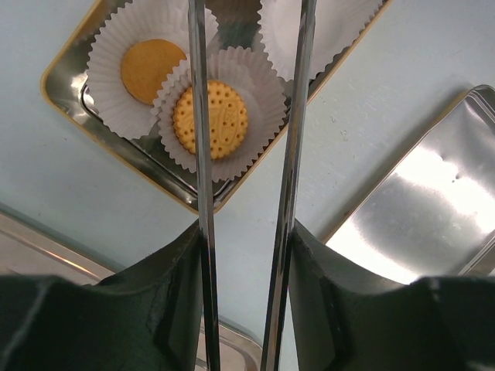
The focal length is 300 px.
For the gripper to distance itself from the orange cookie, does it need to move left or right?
right
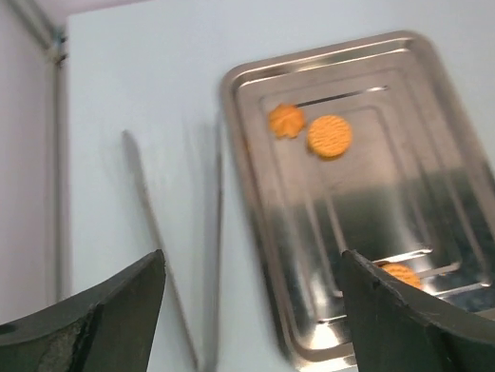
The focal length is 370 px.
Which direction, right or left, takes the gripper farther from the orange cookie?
left
